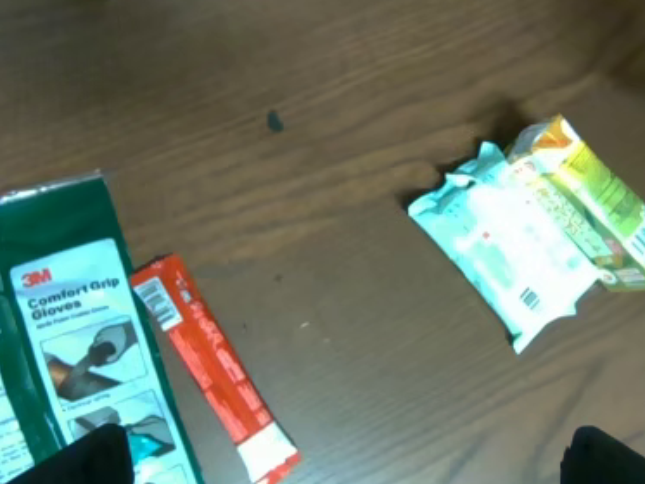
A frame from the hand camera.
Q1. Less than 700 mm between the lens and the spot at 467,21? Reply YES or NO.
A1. YES

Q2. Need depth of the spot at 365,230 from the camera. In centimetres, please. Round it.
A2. About 39 cm

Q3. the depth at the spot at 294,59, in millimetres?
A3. About 396 mm

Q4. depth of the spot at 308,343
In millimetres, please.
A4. About 369 mm

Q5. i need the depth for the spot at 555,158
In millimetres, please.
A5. About 359 mm

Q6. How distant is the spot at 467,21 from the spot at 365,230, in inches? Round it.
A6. About 7 in

